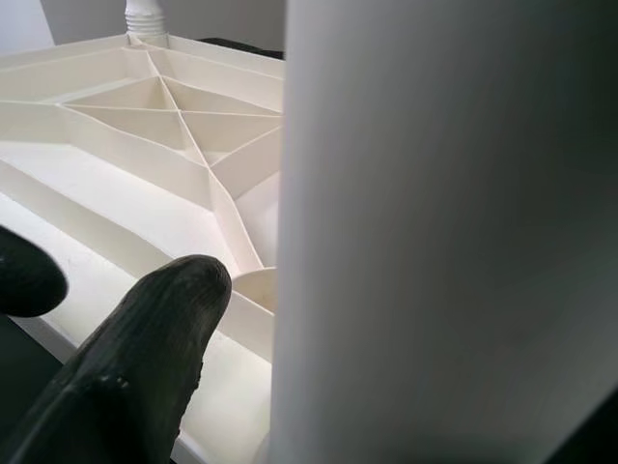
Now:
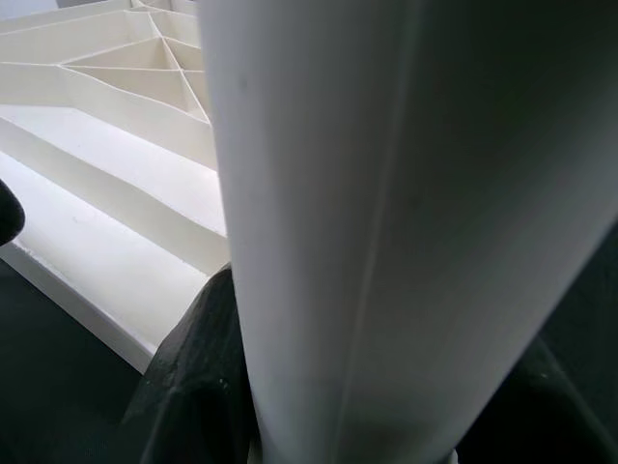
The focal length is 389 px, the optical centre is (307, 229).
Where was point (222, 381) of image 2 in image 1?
on the gripper
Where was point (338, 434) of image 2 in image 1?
out of view
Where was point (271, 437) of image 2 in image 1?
out of view
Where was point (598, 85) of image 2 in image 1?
out of view
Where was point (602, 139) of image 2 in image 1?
out of view
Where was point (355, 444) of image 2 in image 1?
out of view
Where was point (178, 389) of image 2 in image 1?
on the gripper
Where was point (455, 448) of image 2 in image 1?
out of view
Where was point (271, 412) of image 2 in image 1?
out of view
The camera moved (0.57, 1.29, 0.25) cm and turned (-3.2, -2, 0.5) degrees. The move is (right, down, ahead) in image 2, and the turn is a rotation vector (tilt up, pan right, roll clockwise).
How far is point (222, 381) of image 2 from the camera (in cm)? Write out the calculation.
In image 1: it moves with the camera, so can't triangulate
Depth ≈ 5.5 cm
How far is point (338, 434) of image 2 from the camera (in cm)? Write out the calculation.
In image 1: out of view, so can't triangulate
Depth ≈ 5.5 cm
